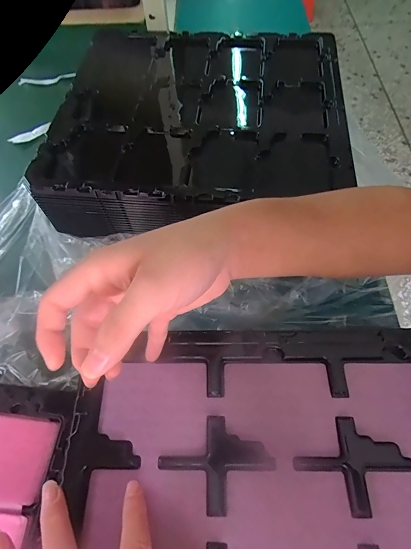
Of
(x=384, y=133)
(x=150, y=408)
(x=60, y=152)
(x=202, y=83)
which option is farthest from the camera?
(x=384, y=133)

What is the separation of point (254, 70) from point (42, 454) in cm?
54.2

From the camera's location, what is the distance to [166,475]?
25.1 cm

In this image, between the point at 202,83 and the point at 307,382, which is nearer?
the point at 307,382

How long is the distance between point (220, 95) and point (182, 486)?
1.487ft

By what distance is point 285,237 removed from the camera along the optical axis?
0.801ft

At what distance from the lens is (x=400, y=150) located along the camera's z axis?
150.2 cm

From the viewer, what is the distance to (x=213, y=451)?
256 millimetres

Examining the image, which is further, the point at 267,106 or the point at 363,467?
the point at 267,106

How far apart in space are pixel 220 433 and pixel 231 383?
4.0cm

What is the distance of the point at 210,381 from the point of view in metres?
0.283

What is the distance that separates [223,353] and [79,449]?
137 millimetres

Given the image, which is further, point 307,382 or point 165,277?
point 307,382

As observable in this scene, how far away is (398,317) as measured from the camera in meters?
0.396

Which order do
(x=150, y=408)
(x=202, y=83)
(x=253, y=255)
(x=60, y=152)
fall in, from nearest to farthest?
(x=253, y=255), (x=150, y=408), (x=60, y=152), (x=202, y=83)

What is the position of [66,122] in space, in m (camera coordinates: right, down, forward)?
(-0.179, -0.196, 0.422)

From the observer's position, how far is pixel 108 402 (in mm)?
274

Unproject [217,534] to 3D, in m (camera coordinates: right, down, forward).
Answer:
(0.009, 0.185, 0.233)

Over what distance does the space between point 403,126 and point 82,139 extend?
1688mm

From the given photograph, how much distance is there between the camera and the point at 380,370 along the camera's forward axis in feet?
0.933

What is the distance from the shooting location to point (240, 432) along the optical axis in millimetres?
262

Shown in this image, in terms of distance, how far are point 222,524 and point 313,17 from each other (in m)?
2.538

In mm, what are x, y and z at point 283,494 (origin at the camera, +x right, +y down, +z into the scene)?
(59, 164, 244)
